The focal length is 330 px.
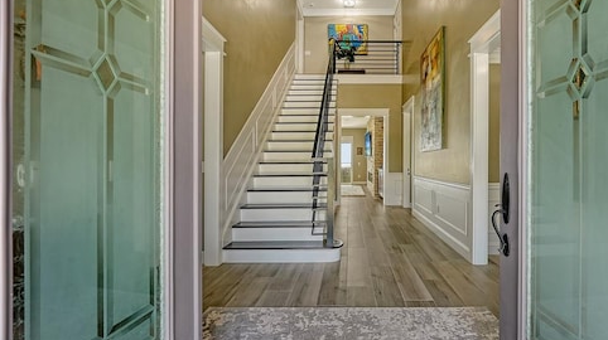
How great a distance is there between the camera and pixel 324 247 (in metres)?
3.39

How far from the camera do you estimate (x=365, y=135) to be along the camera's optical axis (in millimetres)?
16059

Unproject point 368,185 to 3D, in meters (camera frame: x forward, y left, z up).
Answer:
(13.22, -2.73, -0.64)

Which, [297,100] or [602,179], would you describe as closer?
[602,179]

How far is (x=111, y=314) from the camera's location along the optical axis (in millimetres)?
1254

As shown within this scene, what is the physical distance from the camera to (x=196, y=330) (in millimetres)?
1590

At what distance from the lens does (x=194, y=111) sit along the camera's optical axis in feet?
5.16

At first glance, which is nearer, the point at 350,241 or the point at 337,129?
the point at 350,241

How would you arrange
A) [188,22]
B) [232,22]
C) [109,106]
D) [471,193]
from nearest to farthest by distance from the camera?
[109,106], [188,22], [471,193], [232,22]

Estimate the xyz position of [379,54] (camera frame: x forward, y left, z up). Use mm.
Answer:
(8920, -2136, 3229)

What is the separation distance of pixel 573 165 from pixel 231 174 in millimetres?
3184

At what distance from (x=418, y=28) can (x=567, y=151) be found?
218 inches

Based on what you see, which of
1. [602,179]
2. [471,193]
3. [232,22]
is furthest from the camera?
[232,22]

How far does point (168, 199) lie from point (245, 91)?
3182 millimetres

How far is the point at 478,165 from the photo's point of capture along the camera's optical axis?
9.87ft

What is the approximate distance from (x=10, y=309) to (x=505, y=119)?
176cm

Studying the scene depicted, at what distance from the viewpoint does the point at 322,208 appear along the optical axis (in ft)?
12.9

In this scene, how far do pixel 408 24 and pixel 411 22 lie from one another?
20.1 inches

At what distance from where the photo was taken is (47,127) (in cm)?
101

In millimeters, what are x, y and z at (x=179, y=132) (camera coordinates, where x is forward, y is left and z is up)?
(1476, 518, 161)

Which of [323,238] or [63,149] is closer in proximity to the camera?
[63,149]

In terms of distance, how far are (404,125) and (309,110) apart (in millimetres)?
2321

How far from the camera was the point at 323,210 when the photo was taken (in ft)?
13.1
